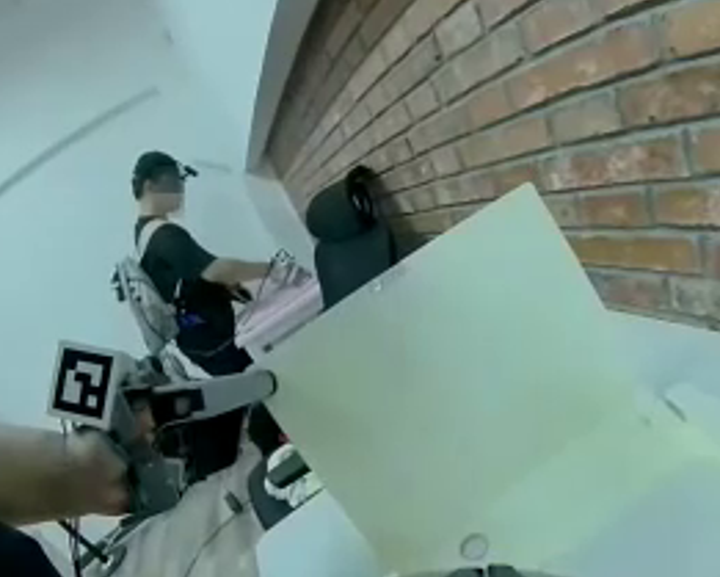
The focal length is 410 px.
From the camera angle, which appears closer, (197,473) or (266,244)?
(197,473)

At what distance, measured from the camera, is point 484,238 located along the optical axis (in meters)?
0.370

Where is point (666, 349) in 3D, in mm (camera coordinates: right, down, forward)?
(365, 63, 412)

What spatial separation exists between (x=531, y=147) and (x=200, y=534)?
2531 millimetres

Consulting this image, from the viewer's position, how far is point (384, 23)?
0.744 meters

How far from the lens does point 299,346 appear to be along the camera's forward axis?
0.399 meters

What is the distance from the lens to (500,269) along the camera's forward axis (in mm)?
368

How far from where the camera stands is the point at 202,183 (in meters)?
2.488

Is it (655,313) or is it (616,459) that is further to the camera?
(655,313)

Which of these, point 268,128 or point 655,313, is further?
point 268,128

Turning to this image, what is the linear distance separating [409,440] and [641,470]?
22.3 centimetres

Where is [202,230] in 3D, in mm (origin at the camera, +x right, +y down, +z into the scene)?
(-907, -342, 2510)

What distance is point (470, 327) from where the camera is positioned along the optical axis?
380mm

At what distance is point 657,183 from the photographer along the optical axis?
0.391 meters

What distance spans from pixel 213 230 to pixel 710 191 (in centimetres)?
249.8

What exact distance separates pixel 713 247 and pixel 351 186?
0.895 metres

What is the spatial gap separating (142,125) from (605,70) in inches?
102.45

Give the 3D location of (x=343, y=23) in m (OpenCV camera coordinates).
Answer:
(-0.060, -0.570, 0.882)

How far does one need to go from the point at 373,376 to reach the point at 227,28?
46.33 inches

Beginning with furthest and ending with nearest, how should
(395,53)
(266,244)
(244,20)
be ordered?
(266,244) → (244,20) → (395,53)

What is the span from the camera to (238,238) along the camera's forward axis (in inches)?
99.88

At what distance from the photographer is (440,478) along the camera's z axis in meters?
0.377

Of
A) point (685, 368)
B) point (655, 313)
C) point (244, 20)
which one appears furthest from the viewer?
point (244, 20)
